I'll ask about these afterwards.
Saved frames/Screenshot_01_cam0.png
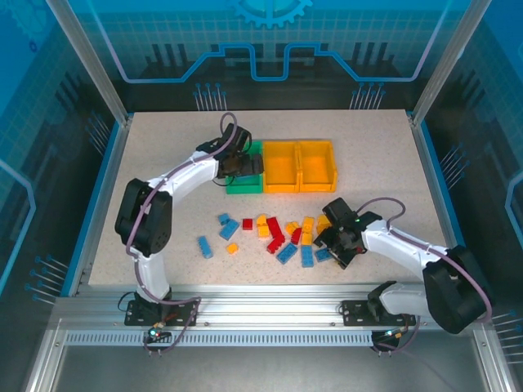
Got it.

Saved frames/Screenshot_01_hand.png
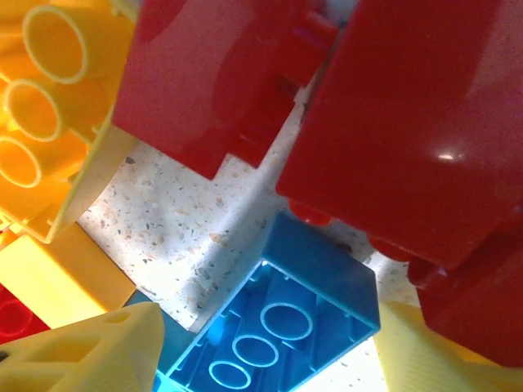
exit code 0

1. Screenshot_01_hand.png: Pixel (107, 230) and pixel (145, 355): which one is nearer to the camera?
pixel (145, 355)
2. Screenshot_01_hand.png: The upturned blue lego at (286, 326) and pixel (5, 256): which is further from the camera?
pixel (5, 256)
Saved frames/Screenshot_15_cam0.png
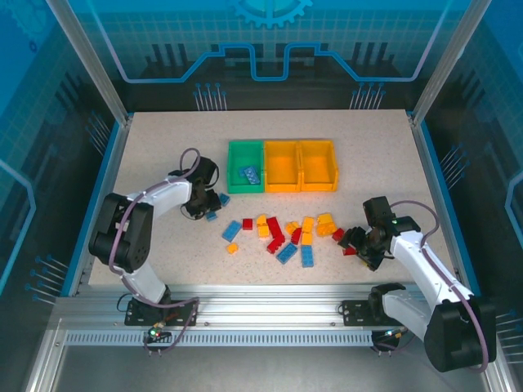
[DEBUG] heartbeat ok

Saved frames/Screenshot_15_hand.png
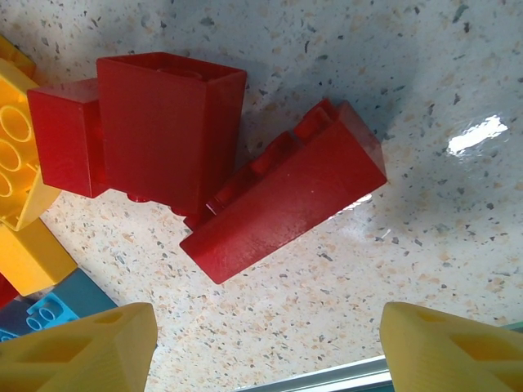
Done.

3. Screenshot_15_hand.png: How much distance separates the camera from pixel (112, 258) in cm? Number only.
16.2
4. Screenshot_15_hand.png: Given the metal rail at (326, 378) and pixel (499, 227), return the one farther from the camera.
metal rail at (326, 378)
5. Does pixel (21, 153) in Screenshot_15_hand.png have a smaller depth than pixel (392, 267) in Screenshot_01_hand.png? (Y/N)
N.
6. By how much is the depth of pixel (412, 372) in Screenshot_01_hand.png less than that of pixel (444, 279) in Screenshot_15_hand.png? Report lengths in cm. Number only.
4.7
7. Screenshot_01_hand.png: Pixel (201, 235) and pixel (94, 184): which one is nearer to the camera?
pixel (94, 184)
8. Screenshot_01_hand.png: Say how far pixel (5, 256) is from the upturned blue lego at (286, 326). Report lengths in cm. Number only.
9.4
